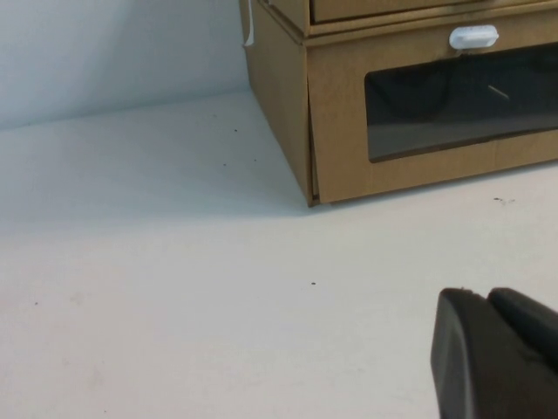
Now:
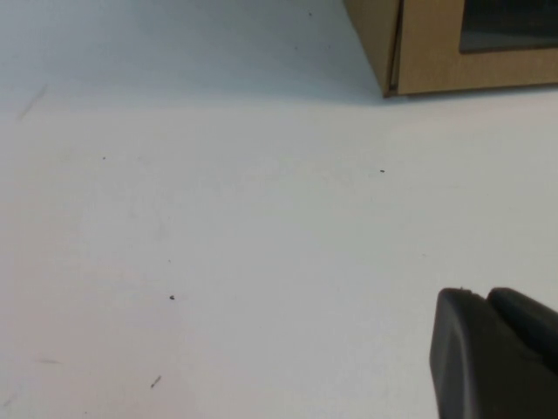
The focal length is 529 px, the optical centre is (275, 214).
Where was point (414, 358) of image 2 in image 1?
out of view
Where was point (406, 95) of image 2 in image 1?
[329, 203]
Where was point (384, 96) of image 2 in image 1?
[309, 205]
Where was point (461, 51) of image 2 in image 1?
[371, 160]
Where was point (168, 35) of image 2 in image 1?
[100, 164]
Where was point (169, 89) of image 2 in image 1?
[102, 220]
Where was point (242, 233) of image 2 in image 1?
[179, 368]
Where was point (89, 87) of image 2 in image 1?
[21, 227]
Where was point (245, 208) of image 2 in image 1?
[181, 339]
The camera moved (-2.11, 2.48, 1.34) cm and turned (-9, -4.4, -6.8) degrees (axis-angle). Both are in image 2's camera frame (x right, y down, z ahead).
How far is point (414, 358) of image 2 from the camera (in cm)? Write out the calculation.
Match in image 1: out of view, so can't triangulate
Estimated depth ≈ 25.9 cm
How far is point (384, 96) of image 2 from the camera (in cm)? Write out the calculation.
Match in image 1: (309, 205)
Lens distortion: small
With the camera's turn undone = (309, 205) rotated by (9, 4.4, 6.8) degrees = (357, 127)
Parallax in y = 127 - 96 = 31 px
Pixels from centre = 127 - 214 = -87 px
Depth = (focal length * move down - pixels from centre * move ahead) / parallax = (529 * 2.48 - (-87) * 1.34) / 31 = (1311.92 - (-116.58)) / 31 = 1428.5 / 31 = 46.1 cm
